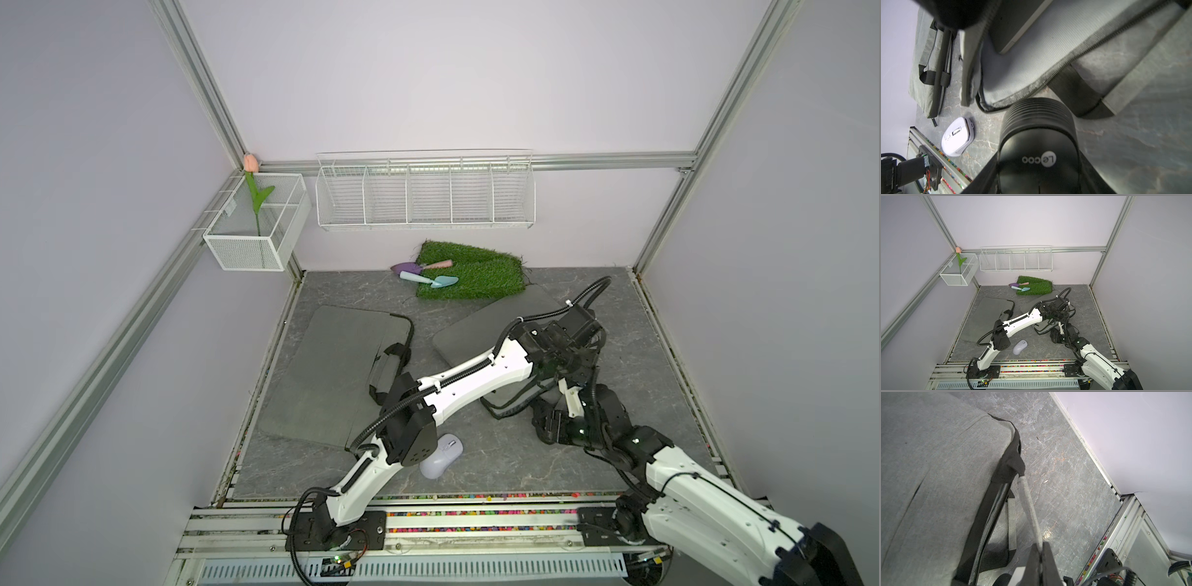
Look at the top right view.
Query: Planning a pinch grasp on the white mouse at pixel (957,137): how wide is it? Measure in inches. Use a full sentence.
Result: The true width of the white mouse at pixel (957,137) is 2.2in.
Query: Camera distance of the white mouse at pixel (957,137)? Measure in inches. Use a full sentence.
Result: From the viewpoint of this photo, the white mouse at pixel (957,137) is 8.6in away.
